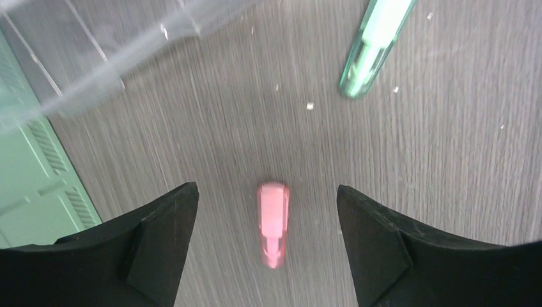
If a level laser beam moves downward across the image from its top, which of the small pink marker near [273, 192] or the green marker near [387, 14] does it cross first?
[A] the green marker
[B] the small pink marker
-> A
Which side of the green marker near [387, 14], left or right in the camera view, faces away from the small pink marker near [273, 192]?
[A] right
[B] left
-> A
If I drag the green marker near [387, 14] straight away from the small pink marker near [273, 192], which way does it move in the image, right or left?
[A] right
[B] left
-> A
